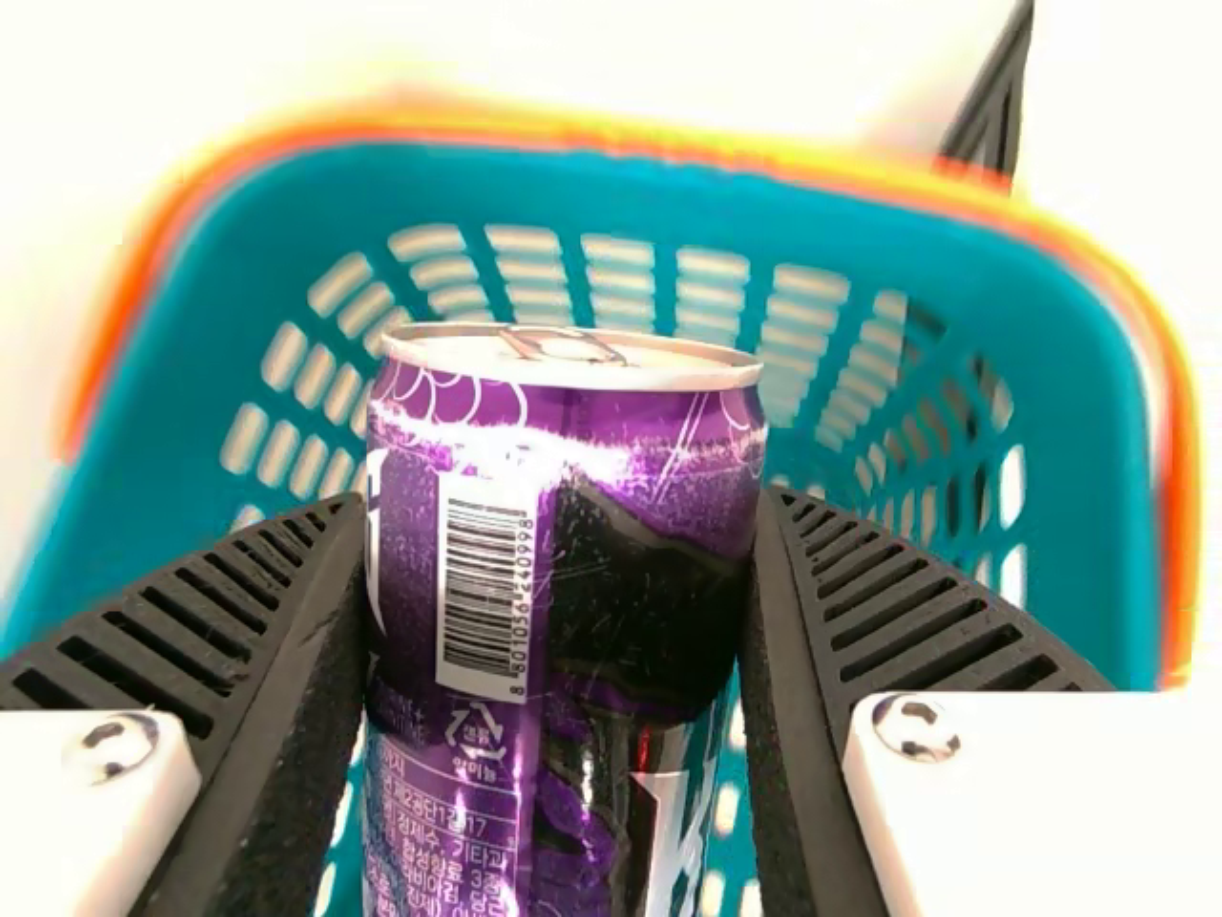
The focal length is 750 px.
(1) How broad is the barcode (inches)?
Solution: 0.5 inches.
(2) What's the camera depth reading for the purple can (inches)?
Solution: 3.4 inches.
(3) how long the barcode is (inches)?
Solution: 1.1 inches.
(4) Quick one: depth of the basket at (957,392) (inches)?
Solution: 9.6 inches.
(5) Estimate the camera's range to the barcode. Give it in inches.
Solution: 3.4 inches.
